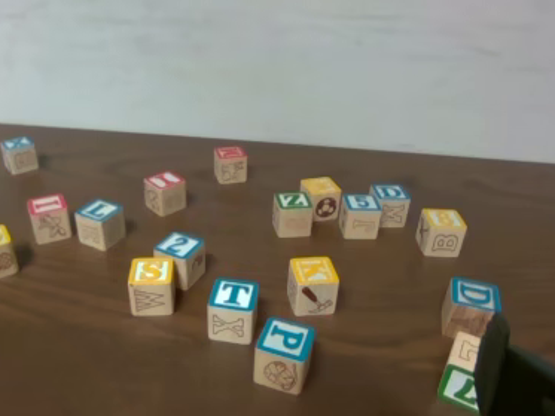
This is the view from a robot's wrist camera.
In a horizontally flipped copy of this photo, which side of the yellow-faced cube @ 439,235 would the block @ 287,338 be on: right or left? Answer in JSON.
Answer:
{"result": "right"}
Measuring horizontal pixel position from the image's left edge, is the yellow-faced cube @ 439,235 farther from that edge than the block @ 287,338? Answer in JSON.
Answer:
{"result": "yes"}
